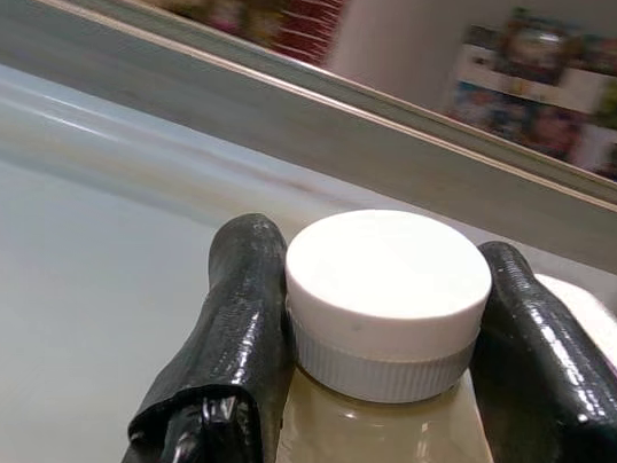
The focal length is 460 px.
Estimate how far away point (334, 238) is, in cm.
8.2
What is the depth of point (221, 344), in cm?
6.0
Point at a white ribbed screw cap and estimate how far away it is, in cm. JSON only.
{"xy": [388, 290], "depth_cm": 7.0}
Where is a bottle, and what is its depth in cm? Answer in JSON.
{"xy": [377, 439], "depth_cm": 7.8}
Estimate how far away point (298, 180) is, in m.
0.213
